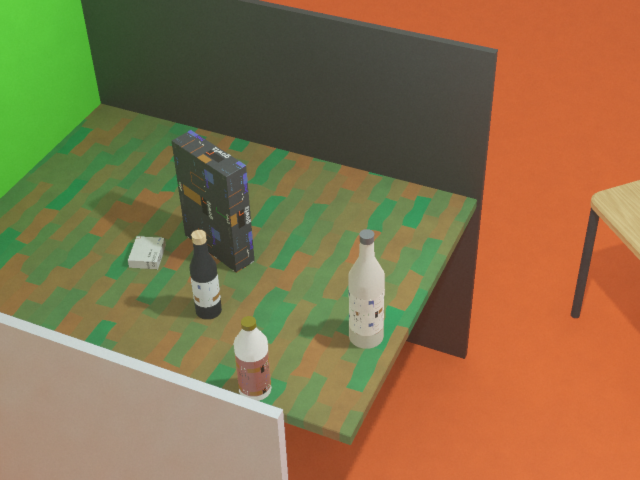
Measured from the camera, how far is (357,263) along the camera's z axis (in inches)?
85.89

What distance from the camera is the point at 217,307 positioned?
2377mm

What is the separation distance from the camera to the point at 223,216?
2.41 metres

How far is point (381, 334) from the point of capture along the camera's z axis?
2.31 meters

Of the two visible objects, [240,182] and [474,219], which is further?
[474,219]

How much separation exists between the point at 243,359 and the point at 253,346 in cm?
3.8

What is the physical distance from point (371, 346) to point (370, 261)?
0.23 metres

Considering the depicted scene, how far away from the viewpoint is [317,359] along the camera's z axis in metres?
2.29

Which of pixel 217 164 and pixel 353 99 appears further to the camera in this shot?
pixel 353 99

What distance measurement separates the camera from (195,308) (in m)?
2.39

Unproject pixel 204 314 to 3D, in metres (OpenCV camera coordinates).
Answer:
(-0.261, 0.168, 2.376)

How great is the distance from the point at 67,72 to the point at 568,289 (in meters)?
1.64

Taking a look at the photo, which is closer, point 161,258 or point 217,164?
point 217,164

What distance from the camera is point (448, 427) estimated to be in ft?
9.49

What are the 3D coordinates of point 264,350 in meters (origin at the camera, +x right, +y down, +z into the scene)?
(-0.112, 0.223, 2.124)

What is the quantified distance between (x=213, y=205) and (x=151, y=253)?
22.1 cm

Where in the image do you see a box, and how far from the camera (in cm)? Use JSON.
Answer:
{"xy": [147, 252], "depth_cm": 252.4}

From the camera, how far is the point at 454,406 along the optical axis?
2.95 m
